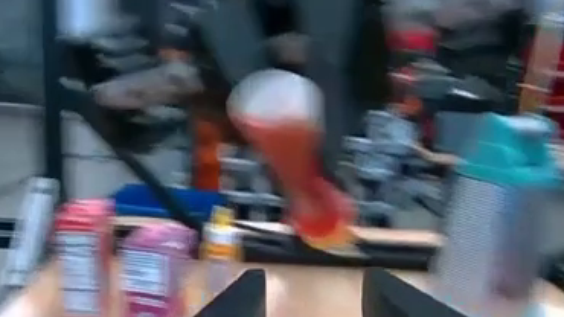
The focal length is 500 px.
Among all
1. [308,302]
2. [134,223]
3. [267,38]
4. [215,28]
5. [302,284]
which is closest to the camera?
[215,28]

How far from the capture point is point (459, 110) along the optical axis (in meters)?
2.34

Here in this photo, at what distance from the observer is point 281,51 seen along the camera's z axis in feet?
0.66

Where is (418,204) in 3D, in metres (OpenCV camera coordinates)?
(1.095, 0.381, 3.988)

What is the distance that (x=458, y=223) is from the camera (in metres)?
0.57

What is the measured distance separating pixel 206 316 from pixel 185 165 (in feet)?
8.84

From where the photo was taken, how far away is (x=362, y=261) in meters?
0.72

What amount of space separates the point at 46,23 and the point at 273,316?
0.46m

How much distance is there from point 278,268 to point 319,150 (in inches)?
22.89

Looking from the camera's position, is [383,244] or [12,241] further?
[383,244]

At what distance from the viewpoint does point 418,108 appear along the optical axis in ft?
7.90

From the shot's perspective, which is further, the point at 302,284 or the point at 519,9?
the point at 302,284

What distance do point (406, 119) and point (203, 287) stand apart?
1.93 m

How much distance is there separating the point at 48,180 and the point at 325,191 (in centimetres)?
61.5

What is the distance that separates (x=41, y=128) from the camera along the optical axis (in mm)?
645

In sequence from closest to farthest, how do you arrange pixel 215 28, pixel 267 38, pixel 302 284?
pixel 215 28 → pixel 267 38 → pixel 302 284

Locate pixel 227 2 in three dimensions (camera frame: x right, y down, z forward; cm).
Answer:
(-2.0, -5.7, 18.5)

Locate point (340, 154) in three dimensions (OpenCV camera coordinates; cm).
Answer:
(1.8, -0.1, 15.1)

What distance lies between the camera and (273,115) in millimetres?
127

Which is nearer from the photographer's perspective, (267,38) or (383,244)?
(267,38)

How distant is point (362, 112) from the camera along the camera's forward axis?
19.3 cm

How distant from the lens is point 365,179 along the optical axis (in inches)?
95.10

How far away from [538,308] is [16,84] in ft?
18.57
